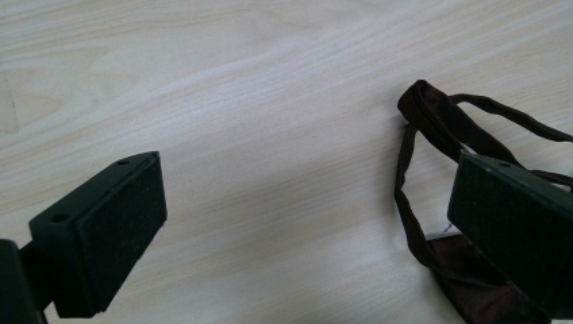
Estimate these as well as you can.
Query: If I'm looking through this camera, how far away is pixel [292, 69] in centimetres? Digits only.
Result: 16.3
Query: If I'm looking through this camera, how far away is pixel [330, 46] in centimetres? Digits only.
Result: 16.6
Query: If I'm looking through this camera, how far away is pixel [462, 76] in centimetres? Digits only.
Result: 16.8
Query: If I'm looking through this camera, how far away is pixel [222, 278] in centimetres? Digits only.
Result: 14.5
